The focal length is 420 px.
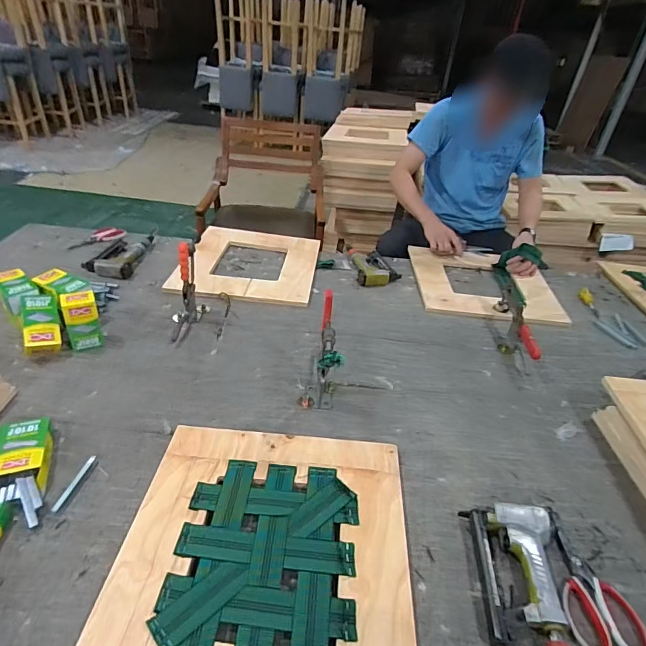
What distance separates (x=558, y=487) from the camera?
2.442 ft

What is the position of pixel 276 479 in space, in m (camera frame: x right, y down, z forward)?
(-0.077, 0.258, 0.699)

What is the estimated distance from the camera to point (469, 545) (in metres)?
0.65

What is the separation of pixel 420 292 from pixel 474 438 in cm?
55.4

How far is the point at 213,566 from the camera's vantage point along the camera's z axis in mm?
581

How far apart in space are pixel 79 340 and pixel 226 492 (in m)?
0.51

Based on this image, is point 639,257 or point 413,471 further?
point 639,257

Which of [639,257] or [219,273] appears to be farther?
[639,257]

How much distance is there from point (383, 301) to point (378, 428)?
1.573 ft

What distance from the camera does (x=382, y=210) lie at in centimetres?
225.1

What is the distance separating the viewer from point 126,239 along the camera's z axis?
1.35 m

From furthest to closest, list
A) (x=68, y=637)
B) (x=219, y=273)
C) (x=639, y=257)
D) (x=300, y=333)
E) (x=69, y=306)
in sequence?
1. (x=639, y=257)
2. (x=219, y=273)
3. (x=300, y=333)
4. (x=69, y=306)
5. (x=68, y=637)

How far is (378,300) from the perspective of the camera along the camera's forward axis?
122.9 centimetres

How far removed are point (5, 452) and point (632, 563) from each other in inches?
38.92

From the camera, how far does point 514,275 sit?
1385mm

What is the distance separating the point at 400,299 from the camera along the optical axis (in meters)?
1.26

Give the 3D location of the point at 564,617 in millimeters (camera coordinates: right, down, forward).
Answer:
(321, 391, 564)

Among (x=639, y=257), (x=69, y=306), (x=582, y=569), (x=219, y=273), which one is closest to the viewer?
(x=582, y=569)

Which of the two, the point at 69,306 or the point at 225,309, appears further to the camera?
the point at 225,309

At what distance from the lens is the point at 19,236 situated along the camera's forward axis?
52.95 inches

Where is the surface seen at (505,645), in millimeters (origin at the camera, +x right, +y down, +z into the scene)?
(228, 402, 529)

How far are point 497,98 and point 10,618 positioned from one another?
5.717 ft

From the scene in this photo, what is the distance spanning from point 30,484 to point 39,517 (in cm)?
5.9
